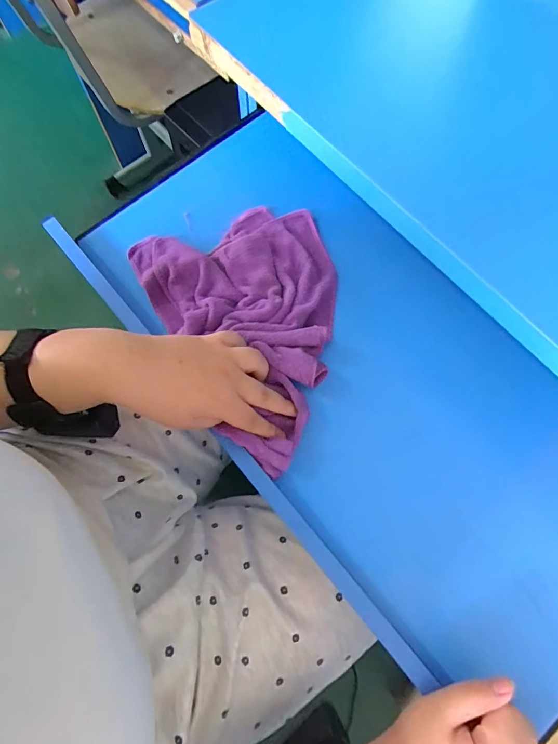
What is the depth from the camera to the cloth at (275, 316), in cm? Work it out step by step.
Edge pixels: (153, 237), (278, 478)
Real size across the view ≈ 27.0 cm
Apparent size = √((278 − 153)² + (478 − 237)²) = 271 px
Focal length ≈ 410 px
Depth = focal length × real size / apparent size = 410 × 27.0 / 271 = 40.8 cm
